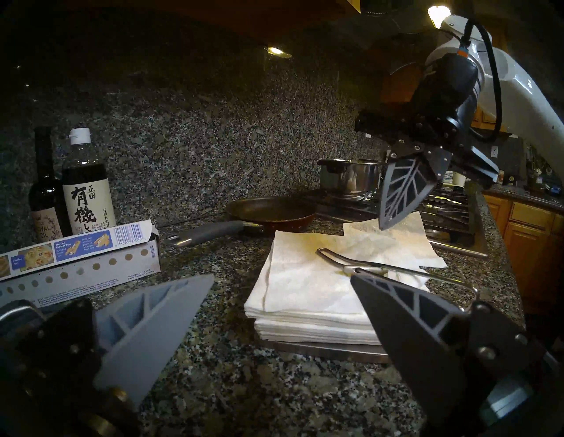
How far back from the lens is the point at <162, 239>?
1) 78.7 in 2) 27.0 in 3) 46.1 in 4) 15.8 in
4) 15.8 in
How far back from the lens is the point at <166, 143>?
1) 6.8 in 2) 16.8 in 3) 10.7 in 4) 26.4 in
2) 16.8 in
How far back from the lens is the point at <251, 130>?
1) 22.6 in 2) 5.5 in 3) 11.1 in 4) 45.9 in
1) 22.6 in
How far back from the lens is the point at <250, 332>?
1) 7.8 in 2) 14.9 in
1) 7.8 in
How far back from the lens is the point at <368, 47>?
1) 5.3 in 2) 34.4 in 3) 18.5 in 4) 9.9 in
2) 34.4 in
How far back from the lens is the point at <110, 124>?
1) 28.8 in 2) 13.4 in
2) 13.4 in
